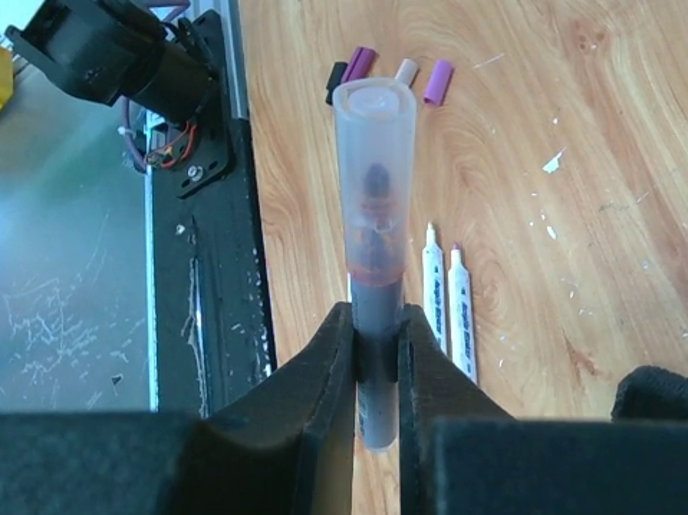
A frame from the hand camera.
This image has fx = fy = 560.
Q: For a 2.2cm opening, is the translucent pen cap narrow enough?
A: yes
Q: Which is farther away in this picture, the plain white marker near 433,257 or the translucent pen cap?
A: plain white marker
